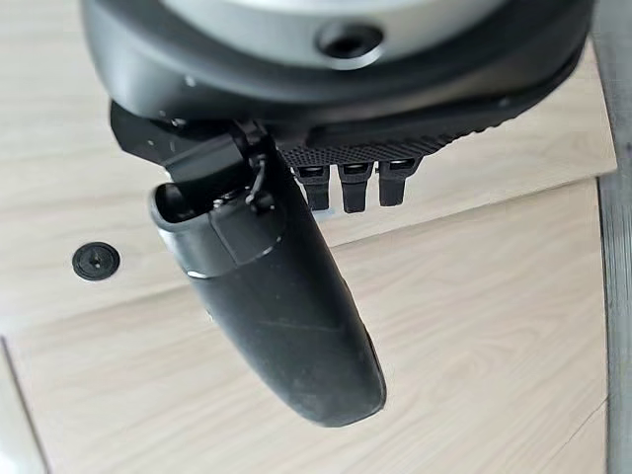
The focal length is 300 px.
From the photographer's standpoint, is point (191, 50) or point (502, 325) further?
point (502, 325)

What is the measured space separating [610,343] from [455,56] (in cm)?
76.6

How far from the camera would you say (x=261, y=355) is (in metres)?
0.068

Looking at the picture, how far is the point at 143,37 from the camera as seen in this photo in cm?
4.0

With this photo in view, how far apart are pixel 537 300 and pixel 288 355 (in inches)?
20.45

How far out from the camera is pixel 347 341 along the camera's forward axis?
0.072 meters

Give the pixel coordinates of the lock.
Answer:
(96, 262)

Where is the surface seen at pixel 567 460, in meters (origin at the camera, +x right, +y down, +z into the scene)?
(0.424, 0.362, 0.494)

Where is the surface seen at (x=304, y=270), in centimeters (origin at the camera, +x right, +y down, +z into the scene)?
(-0.2, 0.5, 6.1)

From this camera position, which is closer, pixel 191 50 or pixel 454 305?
pixel 191 50

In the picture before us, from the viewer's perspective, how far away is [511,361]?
0.432m

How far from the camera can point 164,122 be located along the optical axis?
5.3 centimetres

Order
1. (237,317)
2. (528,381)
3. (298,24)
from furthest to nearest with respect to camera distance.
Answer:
1. (528,381)
2. (237,317)
3. (298,24)

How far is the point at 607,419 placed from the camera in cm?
55.7

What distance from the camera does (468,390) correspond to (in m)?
0.395

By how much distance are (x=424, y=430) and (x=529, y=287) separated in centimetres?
26.0

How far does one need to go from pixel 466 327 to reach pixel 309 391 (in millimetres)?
380

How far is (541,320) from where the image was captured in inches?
18.09
